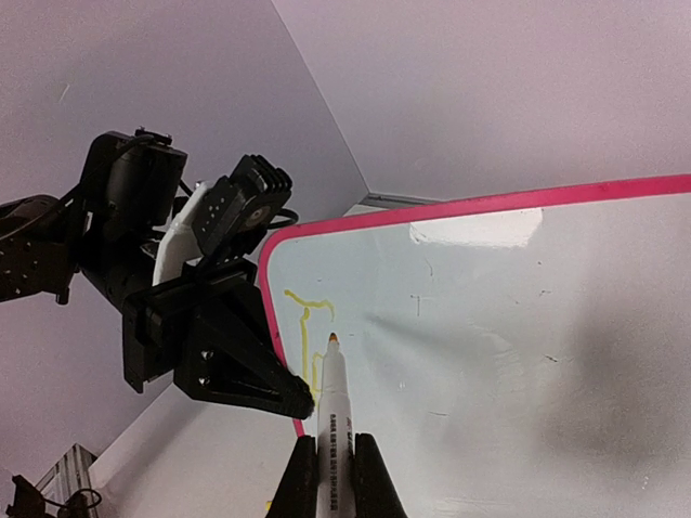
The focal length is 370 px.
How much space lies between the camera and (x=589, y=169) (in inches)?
15.87

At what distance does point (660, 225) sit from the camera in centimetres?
8.7

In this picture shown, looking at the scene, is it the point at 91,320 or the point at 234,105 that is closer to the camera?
the point at 91,320

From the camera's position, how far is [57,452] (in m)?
0.449

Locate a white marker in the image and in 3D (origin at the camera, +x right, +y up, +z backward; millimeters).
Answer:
(334, 416), at (-3, -47, -104)

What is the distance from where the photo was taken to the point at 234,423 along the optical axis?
1.437ft

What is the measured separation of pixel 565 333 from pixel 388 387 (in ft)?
0.260

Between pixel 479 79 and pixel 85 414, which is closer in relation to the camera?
pixel 479 79

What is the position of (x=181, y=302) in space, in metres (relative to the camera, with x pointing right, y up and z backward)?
(-0.085, -0.023, -0.181)

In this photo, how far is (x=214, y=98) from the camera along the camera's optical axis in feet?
1.759

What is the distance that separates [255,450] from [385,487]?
38.4cm

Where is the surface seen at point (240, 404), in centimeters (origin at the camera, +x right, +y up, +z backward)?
(-6.0, -8.4, -19.8)

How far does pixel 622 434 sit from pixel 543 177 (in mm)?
440

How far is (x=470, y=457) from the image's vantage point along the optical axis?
0.142 meters

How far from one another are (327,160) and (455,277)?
0.609 m

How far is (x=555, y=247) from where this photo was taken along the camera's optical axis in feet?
0.355

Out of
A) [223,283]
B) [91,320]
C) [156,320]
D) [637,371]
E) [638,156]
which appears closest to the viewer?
[637,371]

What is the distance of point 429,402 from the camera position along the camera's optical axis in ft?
0.485
